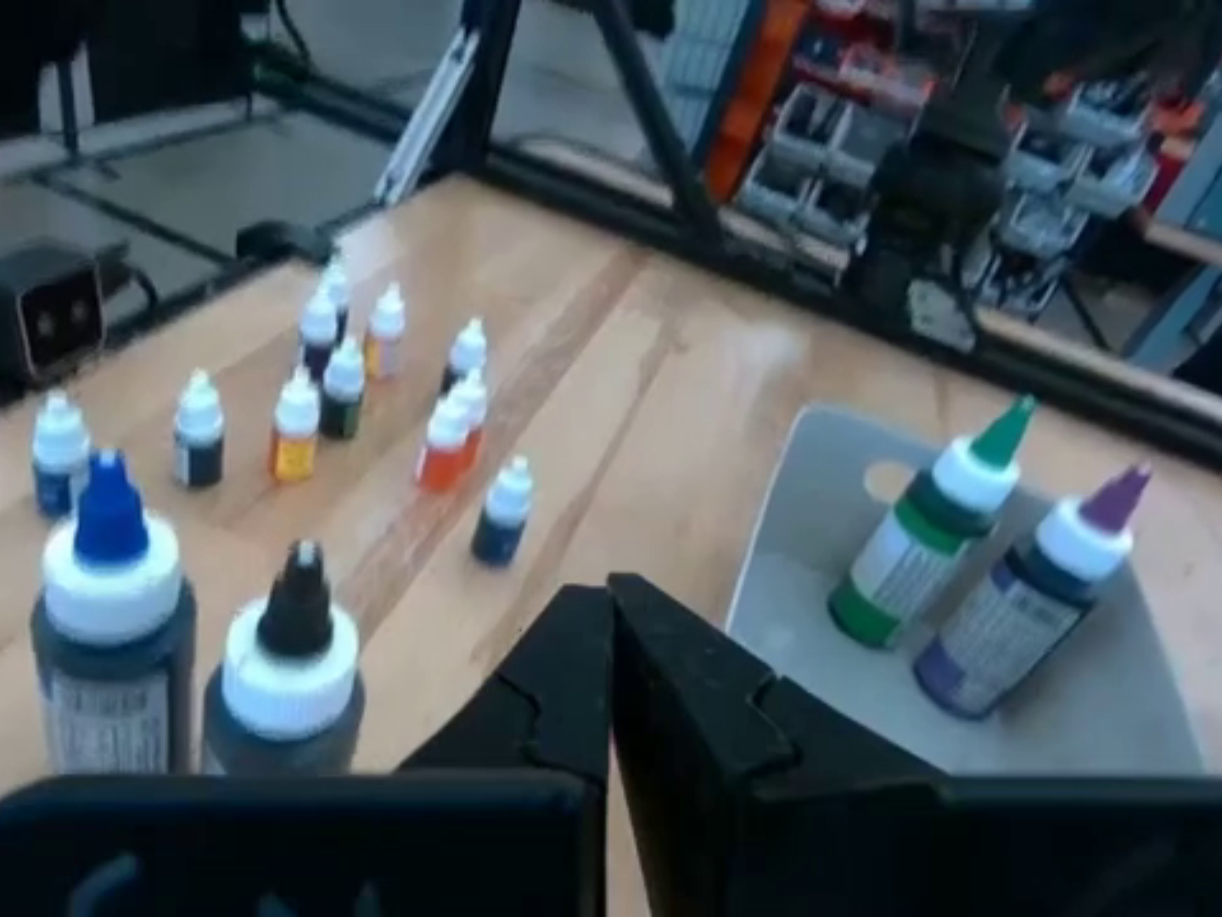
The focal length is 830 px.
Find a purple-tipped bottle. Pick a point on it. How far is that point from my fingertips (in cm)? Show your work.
Where the fingertips would meet: pixel (606, 604), depth ~ 10.9 cm
Purple-tipped bottle: pixel (1034, 597), depth ~ 29.8 cm
Ahead = object depth - fingertip depth = 29.8 - 10.9 = 18.9 cm
Right of the fingertips ~ 17.4 cm
Down from the fingertips ~ 3.0 cm
Total distance = sqrt(ahead**2 + right**2 + down**2) = sqrt(18.9**2 + 17.4**2 + 3.0**2) = 25.9 cm
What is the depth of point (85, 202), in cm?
223.3
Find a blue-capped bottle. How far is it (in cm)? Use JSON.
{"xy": [110, 622], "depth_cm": 17.5}
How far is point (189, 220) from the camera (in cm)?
229.4
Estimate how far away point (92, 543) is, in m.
0.172
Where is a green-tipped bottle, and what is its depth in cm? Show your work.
Location: (943, 513)
Edges: (847, 633), (1034, 405)
Size in pixels = sqrt((1034 - 847)**2 + (633 - 405)**2) = 295 px
True size ~ 11.9 cm
Depth = focal length * true size / size in pixels = 830 * 11.9 / 295 = 33.5 cm
